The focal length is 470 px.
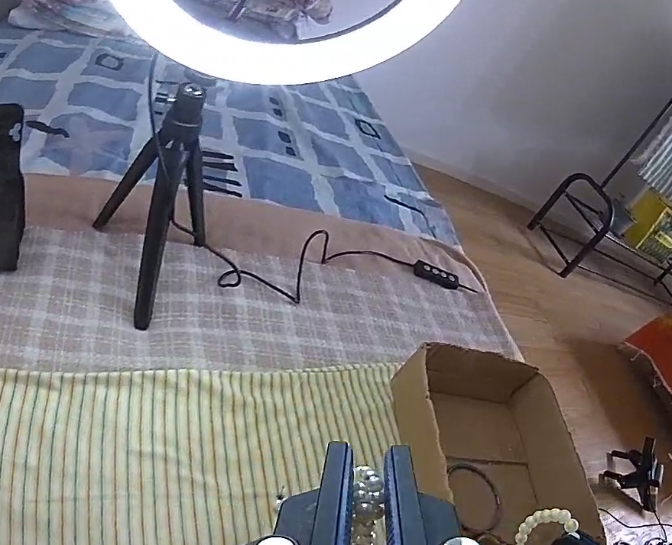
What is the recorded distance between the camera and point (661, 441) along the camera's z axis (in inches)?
49.31

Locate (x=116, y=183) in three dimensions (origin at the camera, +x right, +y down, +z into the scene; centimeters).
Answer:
(-25.2, -10.9, 49.8)

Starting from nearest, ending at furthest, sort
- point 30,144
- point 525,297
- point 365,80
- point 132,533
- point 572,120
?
1. point 132,533
2. point 30,144
3. point 525,297
4. point 365,80
5. point 572,120

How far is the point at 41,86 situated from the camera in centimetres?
61.8

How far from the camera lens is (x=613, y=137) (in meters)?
1.959

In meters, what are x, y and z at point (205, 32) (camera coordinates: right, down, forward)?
(-0.090, -0.168, 0.286)

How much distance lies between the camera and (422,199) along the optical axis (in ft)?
2.848

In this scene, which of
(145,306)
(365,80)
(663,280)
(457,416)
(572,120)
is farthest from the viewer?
(663,280)

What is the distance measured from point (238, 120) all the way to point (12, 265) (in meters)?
0.525

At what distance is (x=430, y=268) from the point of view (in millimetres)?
632

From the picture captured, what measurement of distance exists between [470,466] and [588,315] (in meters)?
1.506

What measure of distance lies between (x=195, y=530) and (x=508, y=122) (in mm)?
1963

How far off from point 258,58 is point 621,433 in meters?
1.397

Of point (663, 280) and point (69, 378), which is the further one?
point (663, 280)

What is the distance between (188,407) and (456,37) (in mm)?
1646

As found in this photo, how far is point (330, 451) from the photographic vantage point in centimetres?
10.9

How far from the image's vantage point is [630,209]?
189.0 cm

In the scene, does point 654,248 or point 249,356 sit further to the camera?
point 654,248

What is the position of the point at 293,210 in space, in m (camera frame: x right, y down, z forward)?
(-0.055, -0.081, 0.606)

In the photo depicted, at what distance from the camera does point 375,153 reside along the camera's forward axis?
0.952m

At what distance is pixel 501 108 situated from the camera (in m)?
1.795

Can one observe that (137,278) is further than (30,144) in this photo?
No

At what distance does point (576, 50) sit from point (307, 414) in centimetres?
191.0
